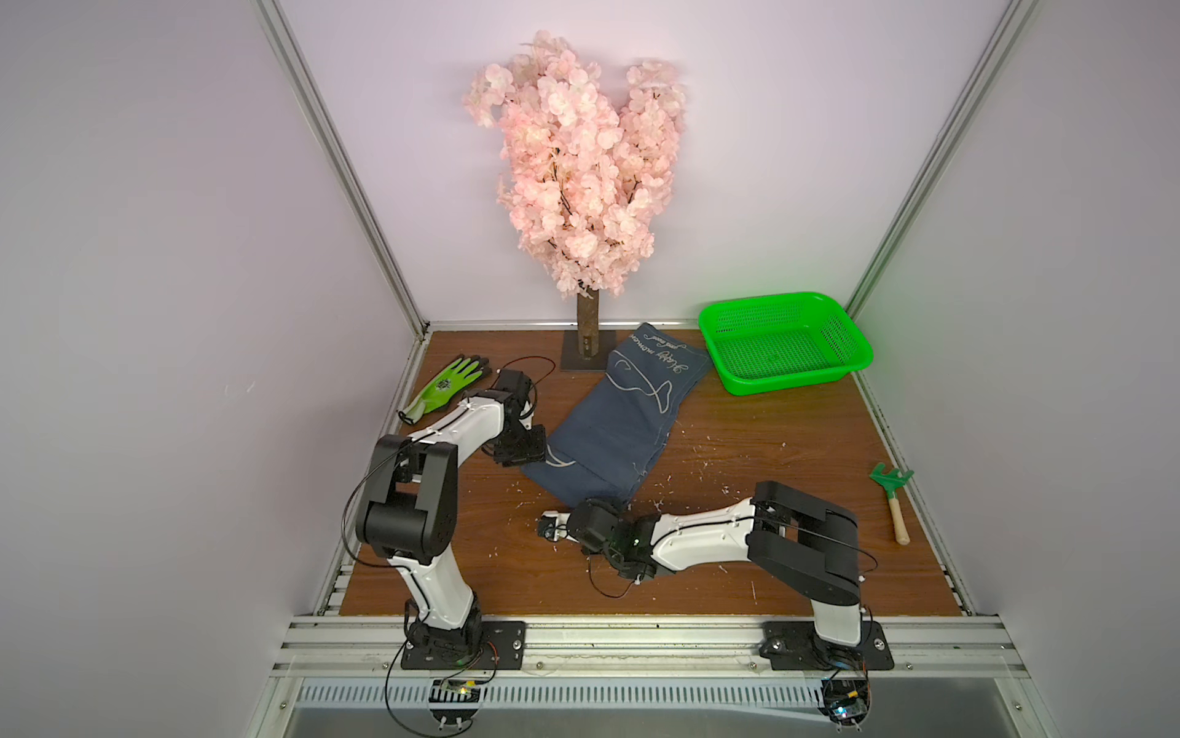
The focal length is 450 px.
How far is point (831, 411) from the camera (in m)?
1.06
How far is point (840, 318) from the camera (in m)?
1.15
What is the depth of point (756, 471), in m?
0.96
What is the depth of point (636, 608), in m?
0.79
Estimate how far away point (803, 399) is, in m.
1.08
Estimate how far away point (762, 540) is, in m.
0.48
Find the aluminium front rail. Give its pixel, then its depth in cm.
(717, 649), 76.0 cm
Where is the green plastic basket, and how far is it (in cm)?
(779, 342), 119.0 cm
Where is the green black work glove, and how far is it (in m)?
(457, 374), 1.115 m
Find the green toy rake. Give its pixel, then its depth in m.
(885, 477), 0.940 m
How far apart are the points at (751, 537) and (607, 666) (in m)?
0.43
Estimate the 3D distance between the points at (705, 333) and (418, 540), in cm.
79.4
